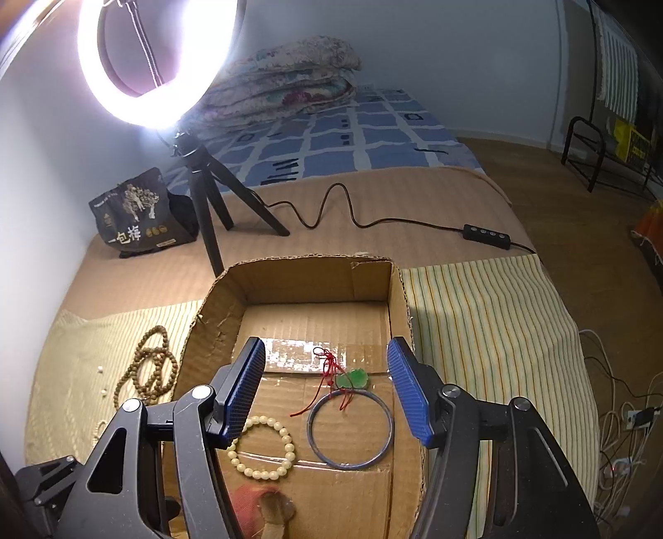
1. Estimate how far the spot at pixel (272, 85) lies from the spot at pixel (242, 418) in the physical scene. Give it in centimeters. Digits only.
104.3
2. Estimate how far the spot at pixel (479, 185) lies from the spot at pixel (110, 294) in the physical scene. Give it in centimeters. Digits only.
70.3
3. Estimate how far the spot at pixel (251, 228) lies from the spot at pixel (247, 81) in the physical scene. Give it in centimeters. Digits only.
77.3
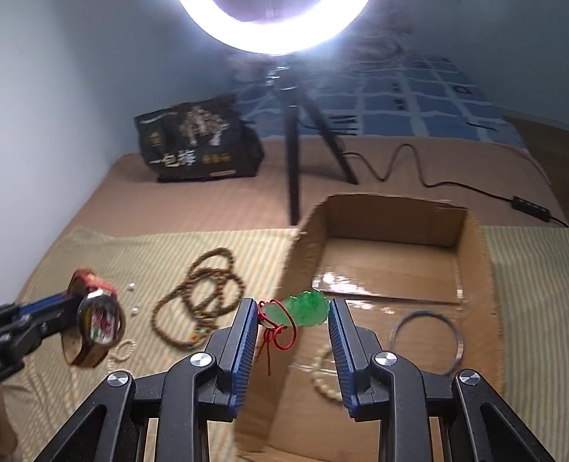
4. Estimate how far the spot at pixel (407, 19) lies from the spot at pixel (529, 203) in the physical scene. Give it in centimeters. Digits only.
84.2
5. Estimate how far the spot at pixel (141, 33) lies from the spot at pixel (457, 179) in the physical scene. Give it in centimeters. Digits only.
91.6
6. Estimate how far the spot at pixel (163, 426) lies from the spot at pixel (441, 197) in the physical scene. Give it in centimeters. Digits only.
40.5
